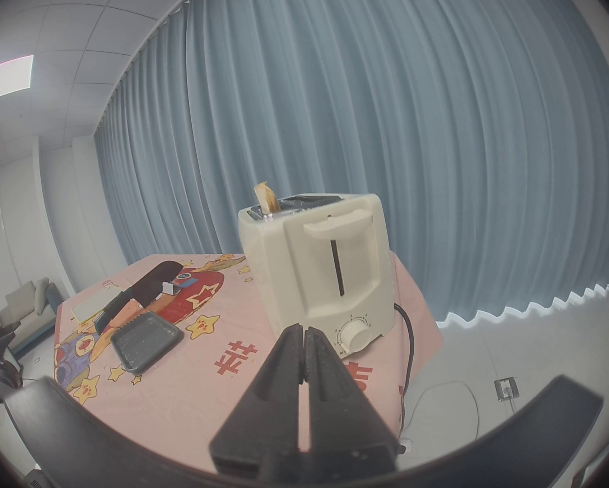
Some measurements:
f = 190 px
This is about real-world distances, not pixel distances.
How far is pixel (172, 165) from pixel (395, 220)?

about 159.8cm

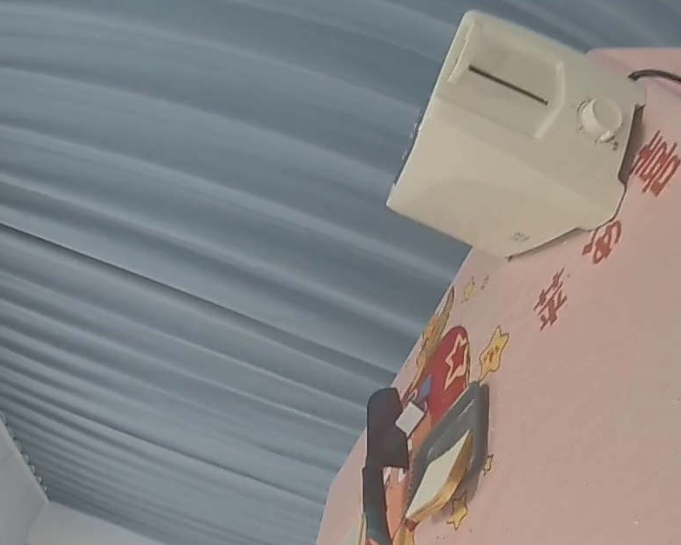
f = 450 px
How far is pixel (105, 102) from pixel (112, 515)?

about 331.0cm

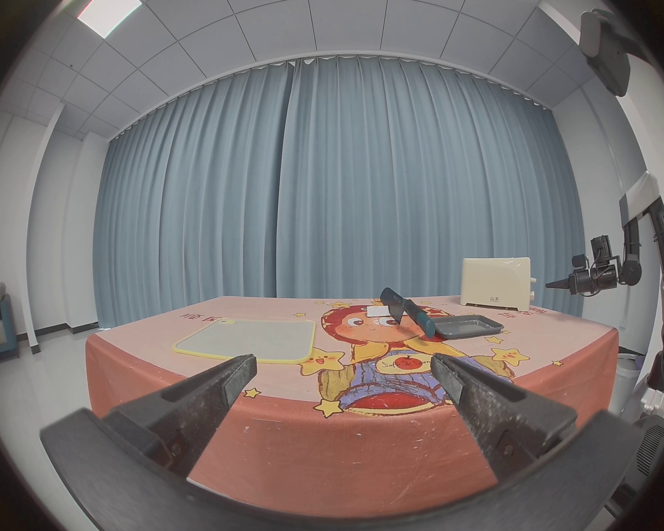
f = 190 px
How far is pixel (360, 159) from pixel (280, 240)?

about 75.4cm

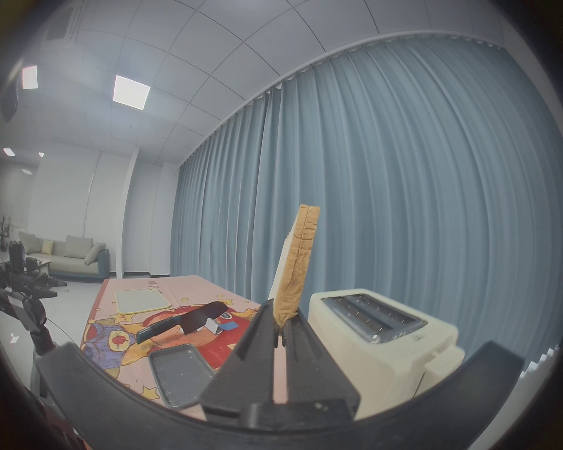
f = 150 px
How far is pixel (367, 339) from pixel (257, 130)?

about 174.3cm

